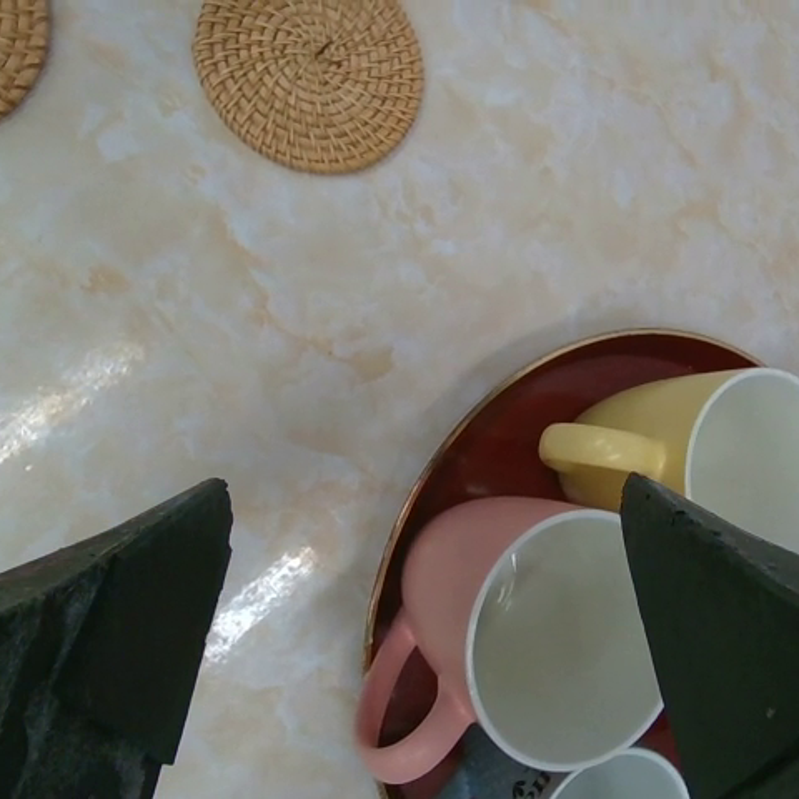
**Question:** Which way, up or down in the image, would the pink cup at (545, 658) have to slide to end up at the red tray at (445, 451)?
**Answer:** up

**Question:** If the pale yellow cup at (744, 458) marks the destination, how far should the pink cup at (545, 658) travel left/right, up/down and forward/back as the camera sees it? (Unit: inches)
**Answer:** right by 3.5 inches, up by 3.0 inches and forward by 0.9 inches

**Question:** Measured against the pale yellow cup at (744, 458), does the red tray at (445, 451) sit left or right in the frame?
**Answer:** left

